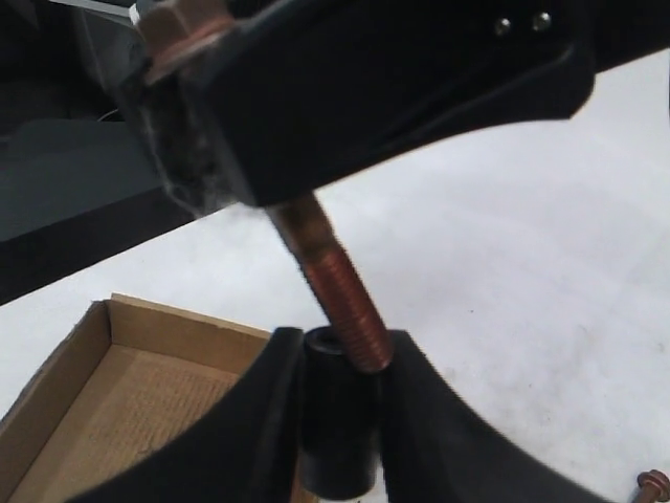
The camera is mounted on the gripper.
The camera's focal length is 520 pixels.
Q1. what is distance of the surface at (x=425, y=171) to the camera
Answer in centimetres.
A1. 55.1 centimetres

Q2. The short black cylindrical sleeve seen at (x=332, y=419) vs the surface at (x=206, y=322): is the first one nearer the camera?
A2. yes

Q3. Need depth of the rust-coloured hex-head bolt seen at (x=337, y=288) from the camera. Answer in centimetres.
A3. 8.9 centimetres

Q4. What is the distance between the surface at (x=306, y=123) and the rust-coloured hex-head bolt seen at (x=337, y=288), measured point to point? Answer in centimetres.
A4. 3.0 centimetres

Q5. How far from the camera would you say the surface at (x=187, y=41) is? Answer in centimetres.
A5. 7.1 centimetres

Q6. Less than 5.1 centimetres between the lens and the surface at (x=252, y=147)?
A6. no

